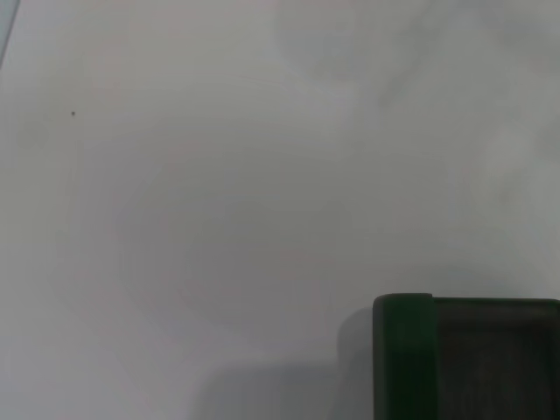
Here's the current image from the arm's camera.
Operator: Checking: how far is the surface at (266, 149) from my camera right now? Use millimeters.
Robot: 358 millimeters
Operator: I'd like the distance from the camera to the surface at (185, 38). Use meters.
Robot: 0.373 meters
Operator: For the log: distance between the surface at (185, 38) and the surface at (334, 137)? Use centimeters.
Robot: 12.5 centimeters
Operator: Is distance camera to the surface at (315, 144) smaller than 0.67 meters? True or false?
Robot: True
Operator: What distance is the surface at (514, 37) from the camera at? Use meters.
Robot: 0.364 meters
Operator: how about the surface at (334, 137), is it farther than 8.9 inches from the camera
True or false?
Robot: True
